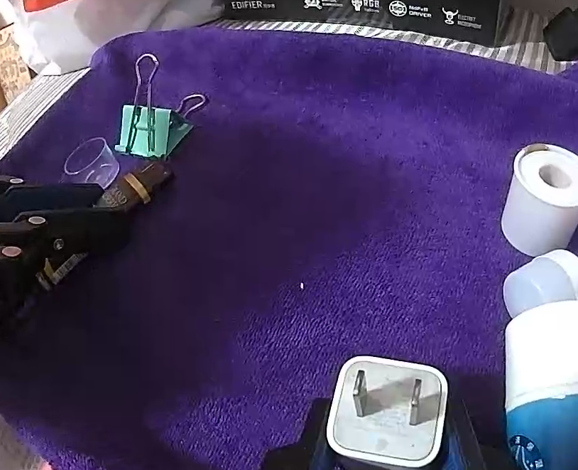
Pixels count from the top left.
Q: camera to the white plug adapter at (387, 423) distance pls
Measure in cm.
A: 9.4
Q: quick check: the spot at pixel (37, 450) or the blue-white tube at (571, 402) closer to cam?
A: blue-white tube at (571, 402)
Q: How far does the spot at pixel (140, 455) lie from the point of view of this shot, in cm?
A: 12.8
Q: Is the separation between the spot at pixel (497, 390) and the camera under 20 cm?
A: yes
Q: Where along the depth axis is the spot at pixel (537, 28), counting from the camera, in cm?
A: 25.7
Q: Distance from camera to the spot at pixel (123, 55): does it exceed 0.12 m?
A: yes
